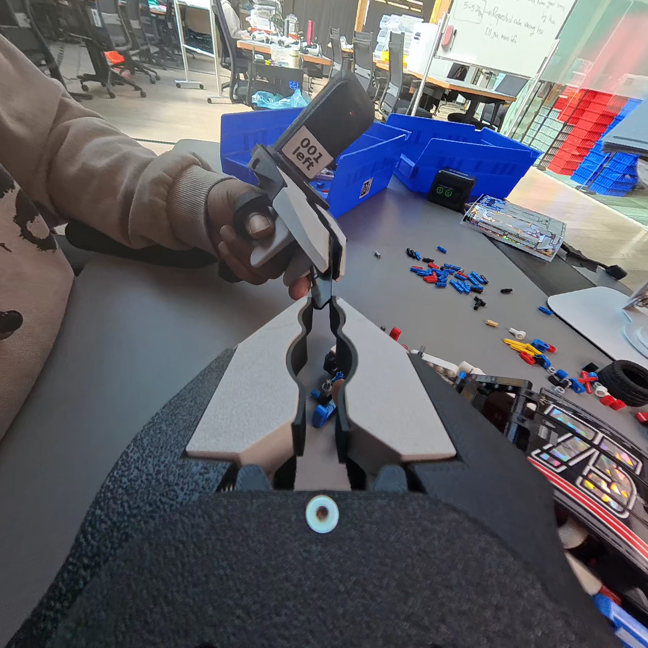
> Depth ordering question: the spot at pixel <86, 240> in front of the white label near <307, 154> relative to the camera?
No.
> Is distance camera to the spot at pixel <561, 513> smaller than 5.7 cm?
No.
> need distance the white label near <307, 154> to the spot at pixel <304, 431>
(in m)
That's roughly 0.252 m.
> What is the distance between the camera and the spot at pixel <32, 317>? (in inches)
Somewhere near 8.2 in.
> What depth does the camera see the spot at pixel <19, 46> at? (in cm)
222.6 cm, roughly.
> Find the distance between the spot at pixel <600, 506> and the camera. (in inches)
About 5.1 in.
